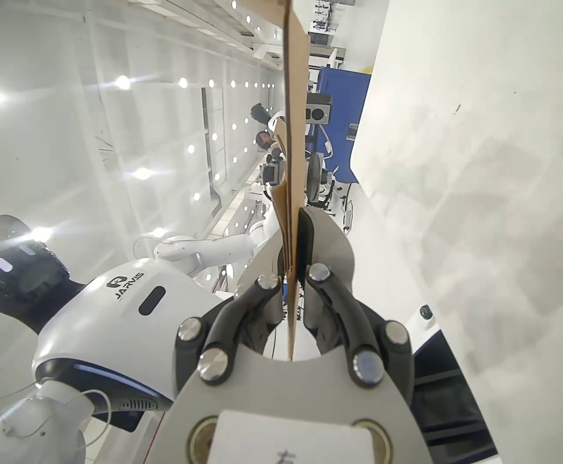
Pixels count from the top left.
Point x=120, y=11 and point x=170, y=292 differ in depth, and the closer of them is point x=170, y=292.
The scene depth at point x=385, y=327 is 7.1 cm.
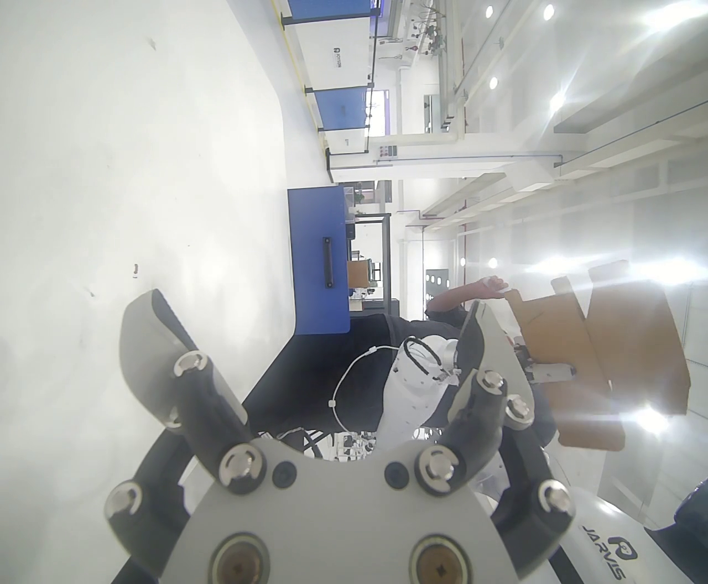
Point x=290, y=465 and point x=244, y=35 differ in depth, and the closer of them is point x=290, y=465.
The scene depth at point x=78, y=532 is 14.0 cm.
